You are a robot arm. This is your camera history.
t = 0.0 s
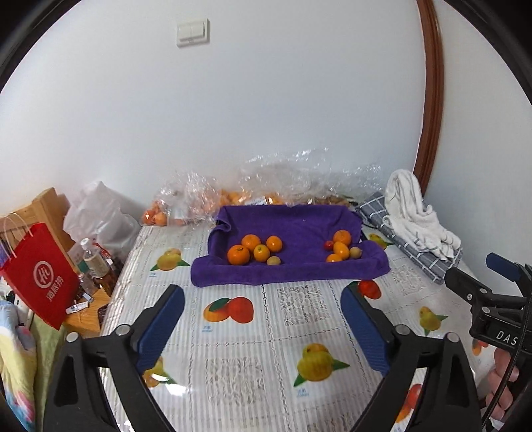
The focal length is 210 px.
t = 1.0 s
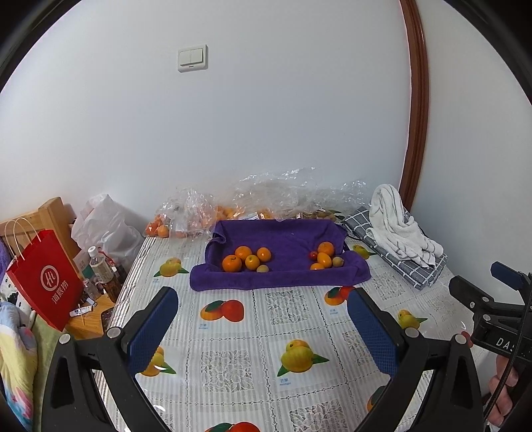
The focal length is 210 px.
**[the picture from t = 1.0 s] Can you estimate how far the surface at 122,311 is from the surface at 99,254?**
about 25.3 centimeters

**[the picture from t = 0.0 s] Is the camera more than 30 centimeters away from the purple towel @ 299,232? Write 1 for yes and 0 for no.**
1

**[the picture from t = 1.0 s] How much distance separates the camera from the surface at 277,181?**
about 61.3 centimeters

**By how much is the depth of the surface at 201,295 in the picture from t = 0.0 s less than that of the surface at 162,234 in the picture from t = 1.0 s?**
20.3 centimeters

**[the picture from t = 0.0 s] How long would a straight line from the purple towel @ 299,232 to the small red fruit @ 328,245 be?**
about 8.4 centimeters

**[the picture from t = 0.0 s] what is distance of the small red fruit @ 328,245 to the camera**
about 41.9 centimeters

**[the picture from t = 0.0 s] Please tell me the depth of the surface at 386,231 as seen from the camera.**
about 45.2 centimeters

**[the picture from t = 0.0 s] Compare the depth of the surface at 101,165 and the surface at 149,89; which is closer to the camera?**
the surface at 149,89

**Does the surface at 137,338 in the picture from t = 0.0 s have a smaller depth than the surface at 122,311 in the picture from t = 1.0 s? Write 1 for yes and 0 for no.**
1

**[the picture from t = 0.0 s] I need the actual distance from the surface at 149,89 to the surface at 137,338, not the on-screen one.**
about 61.6 centimeters

